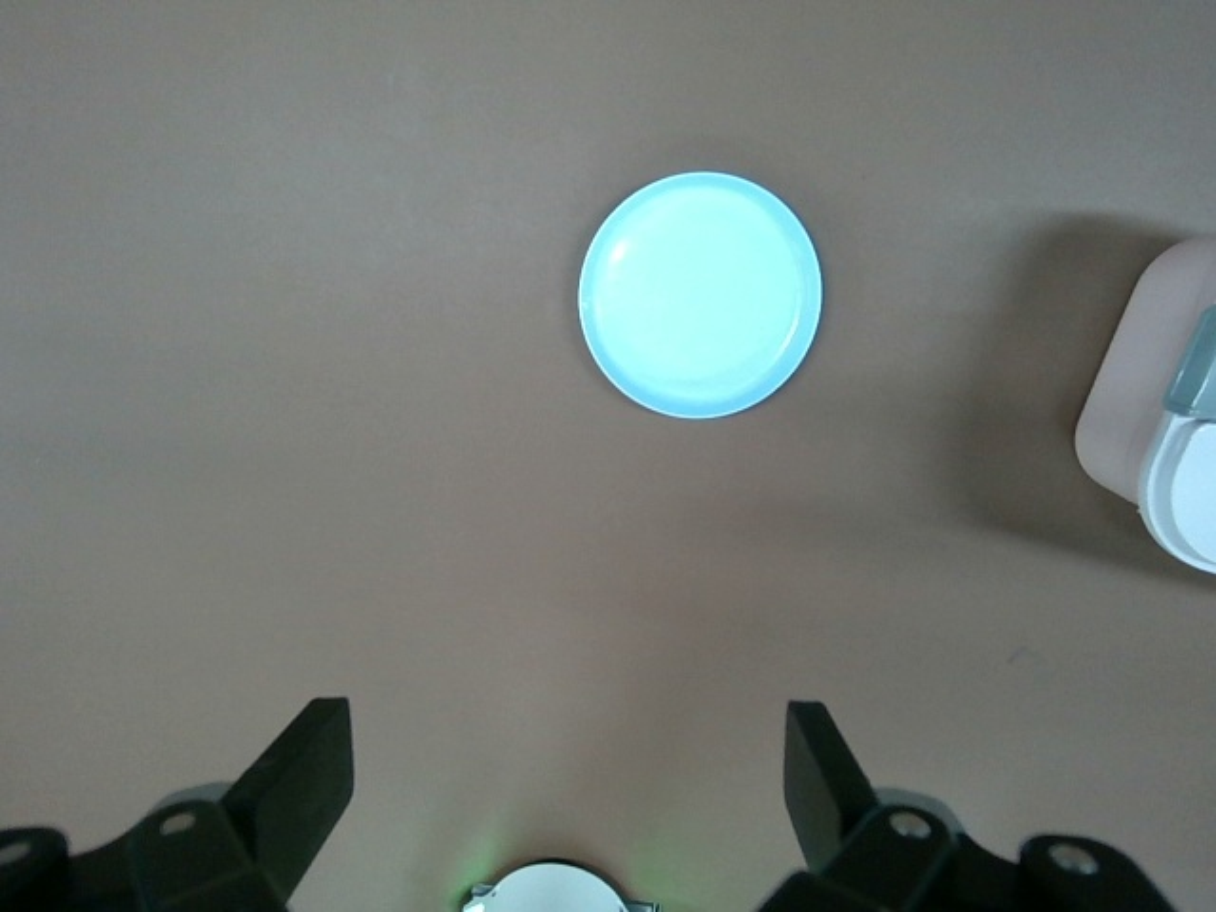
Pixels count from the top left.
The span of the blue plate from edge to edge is 0.186 m.
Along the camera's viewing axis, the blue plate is 0.574 m out.
